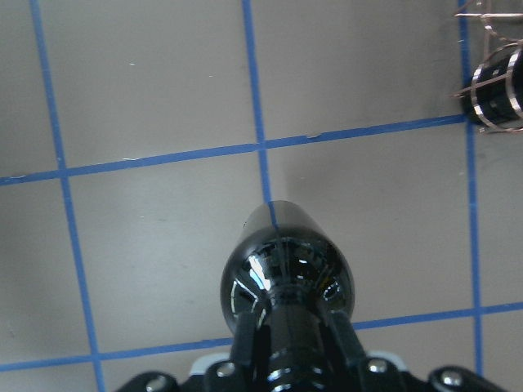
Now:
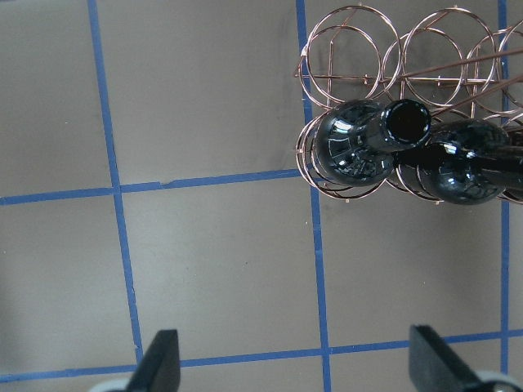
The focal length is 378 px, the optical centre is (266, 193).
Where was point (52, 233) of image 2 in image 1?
[194, 194]
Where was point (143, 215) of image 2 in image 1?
[289, 171]
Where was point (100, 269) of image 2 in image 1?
[244, 230]
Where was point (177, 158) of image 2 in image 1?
[326, 109]
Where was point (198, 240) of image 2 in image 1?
[346, 196]
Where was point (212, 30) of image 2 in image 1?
out of view
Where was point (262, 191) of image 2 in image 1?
[415, 141]
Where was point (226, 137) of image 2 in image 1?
[378, 85]
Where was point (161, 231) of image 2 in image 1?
[307, 188]
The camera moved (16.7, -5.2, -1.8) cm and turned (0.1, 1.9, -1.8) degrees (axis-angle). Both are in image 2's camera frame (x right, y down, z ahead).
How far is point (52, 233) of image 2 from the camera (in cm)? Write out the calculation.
In image 1: (194, 194)
Lens distortion: small
Corrected for the turn = (194, 194) rotated by (-0.1, -1.9, 1.8) degrees = (181, 192)
Disparity in x = 181 − 52 = 129 px
Pixels from centre = 181 − 266 = -85 px
Depth = (focal length × move right − pixels from centre × move ahead) / disparity = (378 × 16.7 − (-85) × (-1.8)) / 129 = (6312.6 − 153) / 129 = 6159.6 / 129 = 47.7 cm
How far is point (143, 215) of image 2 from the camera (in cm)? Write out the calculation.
In image 1: (289, 171)
Lens distortion: small
Corrected for the turn = (289, 171) rotated by (-0.1, -1.9, 1.8) degrees = (277, 172)
Disparity in x = 277 − 143 = 134 px
Pixels from centre = 277 − 266 = 11 px
Depth = (focal length × move right − pixels from centre × move ahead) / disparity = (378 × 16.7 − 11 × (-1.8)) / 134 = (6312.6 − (-19.8)) / 134 = 6332.4 / 134 = 47.3 cm
